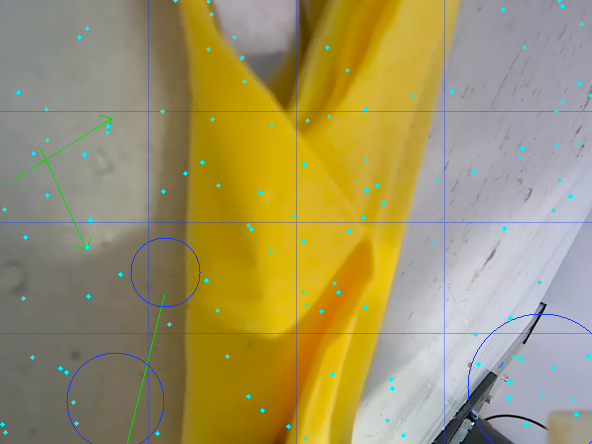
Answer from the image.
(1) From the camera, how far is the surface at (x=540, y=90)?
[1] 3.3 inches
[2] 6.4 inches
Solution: 2
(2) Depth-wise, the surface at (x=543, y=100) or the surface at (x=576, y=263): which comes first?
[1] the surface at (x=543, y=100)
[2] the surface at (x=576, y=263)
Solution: 1
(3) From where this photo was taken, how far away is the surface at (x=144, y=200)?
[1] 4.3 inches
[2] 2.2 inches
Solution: 2
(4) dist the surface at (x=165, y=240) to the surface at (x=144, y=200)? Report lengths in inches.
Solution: 0.3 inches
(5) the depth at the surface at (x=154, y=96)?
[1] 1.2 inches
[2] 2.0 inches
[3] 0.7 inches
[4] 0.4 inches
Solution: 2
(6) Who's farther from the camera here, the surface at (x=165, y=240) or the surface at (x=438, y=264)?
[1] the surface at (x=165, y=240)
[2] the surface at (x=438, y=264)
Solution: 2
